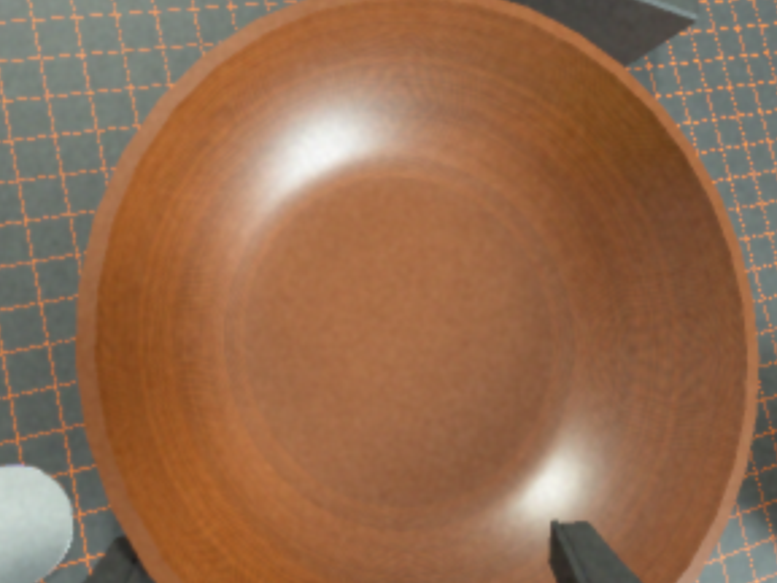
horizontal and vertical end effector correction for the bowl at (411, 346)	0.014 m right / 0.021 m up
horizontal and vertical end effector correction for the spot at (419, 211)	0.017 m right / 0.050 m up
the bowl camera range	0.169 m
